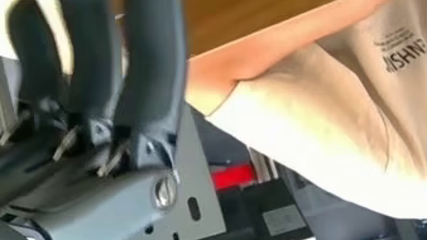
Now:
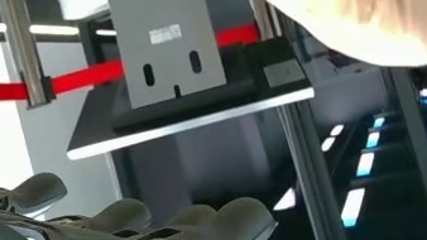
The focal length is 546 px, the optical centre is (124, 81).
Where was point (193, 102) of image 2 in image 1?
out of view
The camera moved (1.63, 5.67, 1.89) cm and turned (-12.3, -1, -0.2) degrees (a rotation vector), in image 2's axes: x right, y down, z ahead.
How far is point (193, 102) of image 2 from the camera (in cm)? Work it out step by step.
Match in image 1: out of view, so can't triangulate
Depth by eye ≈ 108.1 cm
